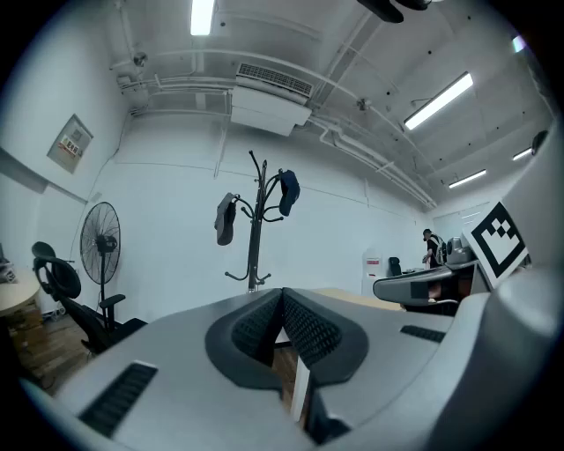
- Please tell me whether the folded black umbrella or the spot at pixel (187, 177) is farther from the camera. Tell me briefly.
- I can't spot any folded black umbrella.
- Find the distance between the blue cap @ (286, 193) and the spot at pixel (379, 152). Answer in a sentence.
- In the real scene, the blue cap @ (286, 193) and the spot at pixel (379, 152) are separated by 8.2 feet, point to point.
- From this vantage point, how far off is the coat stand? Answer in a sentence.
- The coat stand has a depth from the camera of 2.4 feet.
